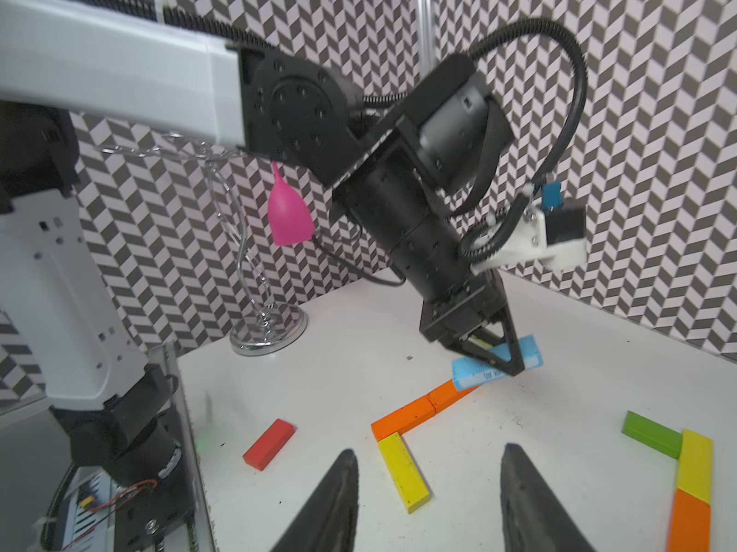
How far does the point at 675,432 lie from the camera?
0.329m

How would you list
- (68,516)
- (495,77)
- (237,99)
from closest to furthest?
(237,99) → (68,516) → (495,77)

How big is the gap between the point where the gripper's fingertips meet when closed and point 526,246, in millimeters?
183

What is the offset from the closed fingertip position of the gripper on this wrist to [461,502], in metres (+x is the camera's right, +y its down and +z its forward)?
(0.087, 0.181, 0.235)

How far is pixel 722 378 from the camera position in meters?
0.390

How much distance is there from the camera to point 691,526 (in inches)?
9.94

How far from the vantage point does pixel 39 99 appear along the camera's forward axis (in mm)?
235

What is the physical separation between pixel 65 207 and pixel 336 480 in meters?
0.362

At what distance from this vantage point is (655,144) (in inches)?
16.60

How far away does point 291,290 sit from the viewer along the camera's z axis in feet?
2.556

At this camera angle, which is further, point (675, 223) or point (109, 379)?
point (675, 223)

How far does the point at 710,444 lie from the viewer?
12.22 inches

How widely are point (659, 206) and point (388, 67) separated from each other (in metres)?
0.597

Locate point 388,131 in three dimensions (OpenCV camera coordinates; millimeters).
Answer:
(16, -93, 217)

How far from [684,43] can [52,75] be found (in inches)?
25.64

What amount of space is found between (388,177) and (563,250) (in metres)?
0.139

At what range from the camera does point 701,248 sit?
0.407 m

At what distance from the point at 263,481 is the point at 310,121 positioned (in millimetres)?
389

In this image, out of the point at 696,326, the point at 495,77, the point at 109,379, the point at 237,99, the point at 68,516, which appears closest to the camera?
the point at 237,99

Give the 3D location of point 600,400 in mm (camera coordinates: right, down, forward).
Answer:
(330, 165, 396)

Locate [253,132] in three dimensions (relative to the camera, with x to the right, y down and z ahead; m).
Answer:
(-0.073, -0.087, 0.216)

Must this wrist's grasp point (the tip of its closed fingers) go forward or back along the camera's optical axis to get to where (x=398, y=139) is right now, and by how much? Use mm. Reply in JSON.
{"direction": "forward", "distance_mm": 127}

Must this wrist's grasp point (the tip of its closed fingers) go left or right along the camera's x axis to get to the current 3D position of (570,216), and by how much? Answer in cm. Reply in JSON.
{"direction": "right", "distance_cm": 12.9}

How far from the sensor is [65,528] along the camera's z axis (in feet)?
1.264

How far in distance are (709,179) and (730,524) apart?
1.315 feet

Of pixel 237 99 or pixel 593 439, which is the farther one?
pixel 593 439

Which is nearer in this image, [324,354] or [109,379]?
[109,379]
